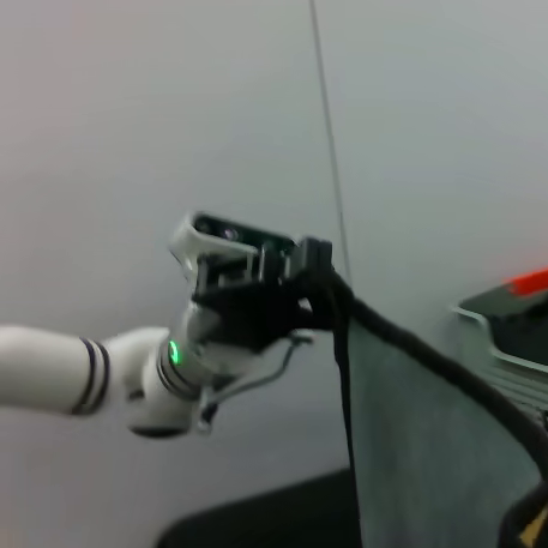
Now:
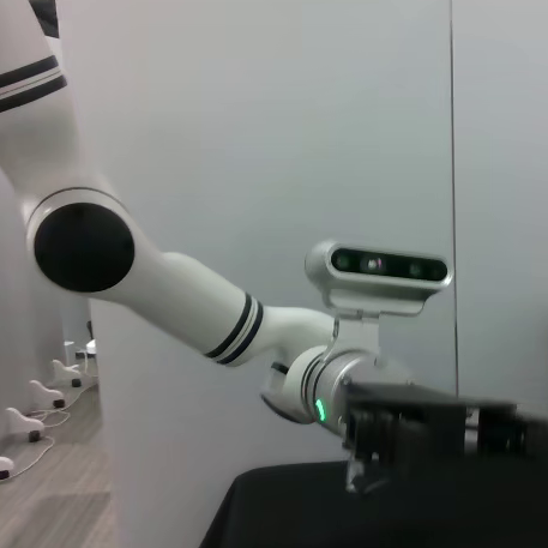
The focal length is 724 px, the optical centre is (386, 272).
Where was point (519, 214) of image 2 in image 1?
[402, 225]
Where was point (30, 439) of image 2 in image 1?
out of view
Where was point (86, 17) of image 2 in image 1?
out of view
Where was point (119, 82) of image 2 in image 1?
out of view
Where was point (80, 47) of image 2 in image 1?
out of view
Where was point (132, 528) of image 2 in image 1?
out of view
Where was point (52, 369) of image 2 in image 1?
out of view
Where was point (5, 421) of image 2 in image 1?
out of view
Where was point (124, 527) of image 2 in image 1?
out of view
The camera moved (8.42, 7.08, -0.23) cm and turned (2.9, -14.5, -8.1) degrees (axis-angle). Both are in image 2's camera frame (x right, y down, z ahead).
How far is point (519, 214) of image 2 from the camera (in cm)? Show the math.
Match in image 1: (402, 225)
Lens distortion: small
Without the rotation = (402, 225) rotated by (-2.9, 14.5, 8.1) degrees = (594, 277)
Disparity in x = 594 - 519 = 75 px
Pixels from centre = 594 - 386 = 208 px
Depth = (focal length * move right - pixels from centre * move ahead) / disparity = (724 * 8.42 - 208 * (-0.23)) / 75 = (6096.08 - (-47.84)) / 75 = 6143.92 / 75 = 81.9 cm
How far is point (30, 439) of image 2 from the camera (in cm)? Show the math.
Match in image 1: out of view, so can't triangulate
Depth by eye: about 262.3 cm
